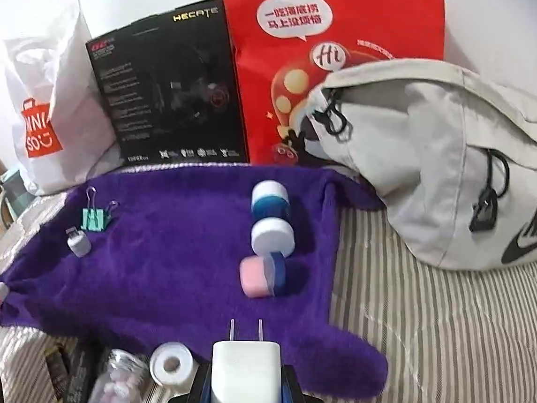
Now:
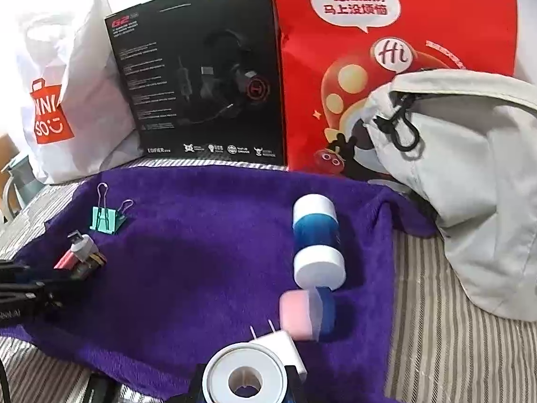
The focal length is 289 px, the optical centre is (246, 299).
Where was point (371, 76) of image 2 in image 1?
[311, 77]
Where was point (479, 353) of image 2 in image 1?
[427, 301]
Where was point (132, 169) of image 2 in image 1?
[115, 175]
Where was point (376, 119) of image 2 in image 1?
[315, 113]
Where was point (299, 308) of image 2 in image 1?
[255, 270]
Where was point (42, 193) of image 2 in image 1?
[33, 205]
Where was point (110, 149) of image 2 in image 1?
[95, 160]
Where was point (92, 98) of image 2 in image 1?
[77, 114]
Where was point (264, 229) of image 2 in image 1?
[229, 214]
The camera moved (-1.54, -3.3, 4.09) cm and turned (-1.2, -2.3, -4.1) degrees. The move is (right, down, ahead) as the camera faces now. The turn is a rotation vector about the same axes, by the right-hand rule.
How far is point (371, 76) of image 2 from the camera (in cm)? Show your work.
Match in image 1: (311, 77)
Lens distortion: too large to triangulate
Depth by eye ≈ 17.6 cm
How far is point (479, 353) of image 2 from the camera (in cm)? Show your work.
Match in image 1: (427, 301)
Lens distortion: too large to triangulate
Depth by eye ≈ 16.4 cm
